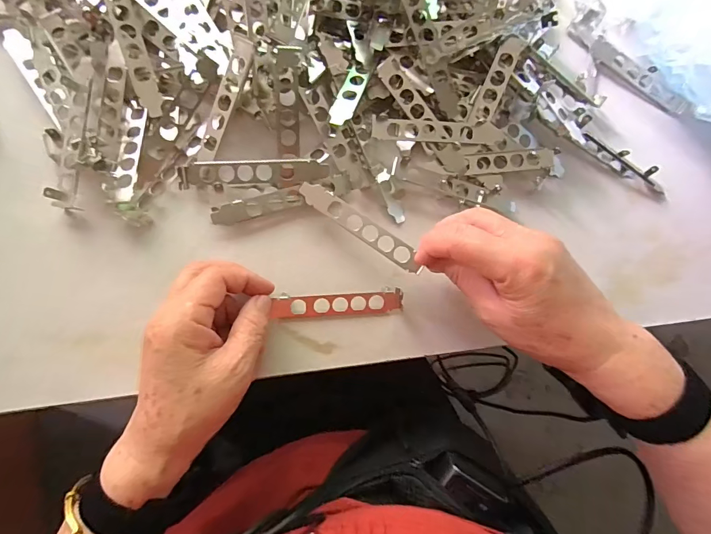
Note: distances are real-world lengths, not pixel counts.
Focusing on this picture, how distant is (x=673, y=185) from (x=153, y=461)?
0.513 meters

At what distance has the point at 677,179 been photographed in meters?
0.397

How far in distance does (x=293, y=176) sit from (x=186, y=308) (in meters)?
0.139

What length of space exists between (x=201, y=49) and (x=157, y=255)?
0.560 feet

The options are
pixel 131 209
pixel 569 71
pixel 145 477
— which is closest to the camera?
pixel 145 477

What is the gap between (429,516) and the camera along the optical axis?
0.281 m

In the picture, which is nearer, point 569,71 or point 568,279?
point 568,279

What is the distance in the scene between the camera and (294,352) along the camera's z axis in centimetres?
32.3

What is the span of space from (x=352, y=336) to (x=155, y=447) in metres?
0.160

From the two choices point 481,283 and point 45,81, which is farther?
point 45,81

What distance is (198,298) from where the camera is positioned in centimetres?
26.1

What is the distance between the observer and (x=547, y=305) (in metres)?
0.245

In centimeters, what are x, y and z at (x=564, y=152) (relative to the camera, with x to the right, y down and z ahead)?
(20.6, -11.3, 38.8)

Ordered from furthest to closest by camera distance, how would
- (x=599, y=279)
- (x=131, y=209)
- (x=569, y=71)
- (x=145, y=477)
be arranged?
1. (x=569, y=71)
2. (x=599, y=279)
3. (x=131, y=209)
4. (x=145, y=477)

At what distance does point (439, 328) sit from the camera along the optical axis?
0.351 m

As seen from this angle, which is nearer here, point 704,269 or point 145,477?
point 145,477

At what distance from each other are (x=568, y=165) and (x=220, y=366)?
362 mm

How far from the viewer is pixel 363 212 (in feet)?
1.137

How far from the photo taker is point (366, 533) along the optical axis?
0.272 m

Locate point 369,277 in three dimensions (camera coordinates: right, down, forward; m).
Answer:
(0.012, 0.009, 0.346)

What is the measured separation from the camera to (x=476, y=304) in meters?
0.281

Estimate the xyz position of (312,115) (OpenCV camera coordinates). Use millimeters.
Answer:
(-37, -131, 340)

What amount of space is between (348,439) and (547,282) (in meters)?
0.247
